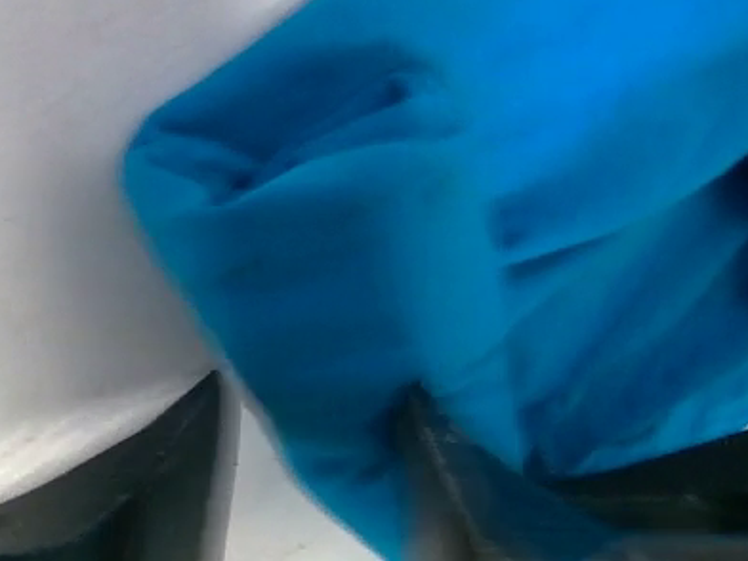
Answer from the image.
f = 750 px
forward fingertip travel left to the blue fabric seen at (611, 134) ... 0.044 m
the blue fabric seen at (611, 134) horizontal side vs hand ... right
